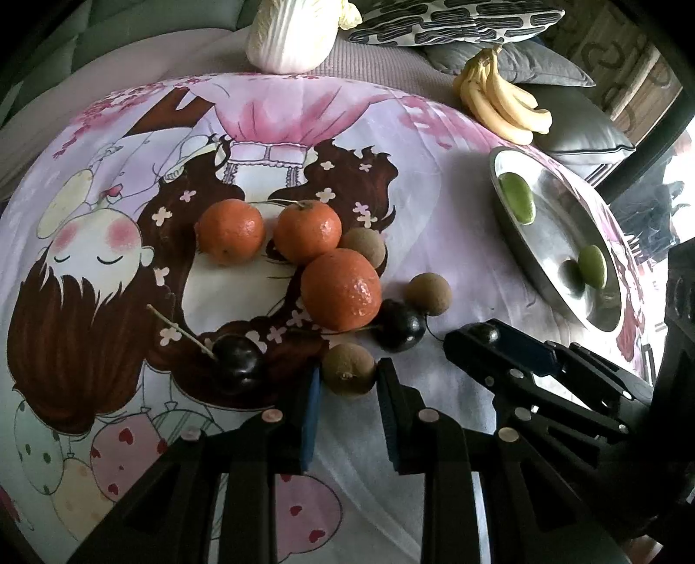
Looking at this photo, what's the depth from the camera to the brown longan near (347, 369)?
0.113 m
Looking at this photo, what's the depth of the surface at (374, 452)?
0.121 m
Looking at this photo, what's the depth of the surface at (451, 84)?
0.339 m
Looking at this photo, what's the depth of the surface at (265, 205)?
0.162 m
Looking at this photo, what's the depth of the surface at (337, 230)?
0.141 m
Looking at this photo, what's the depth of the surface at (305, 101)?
0.216 m
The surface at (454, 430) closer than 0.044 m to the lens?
no
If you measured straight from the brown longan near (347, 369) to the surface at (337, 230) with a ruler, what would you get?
0.074 m
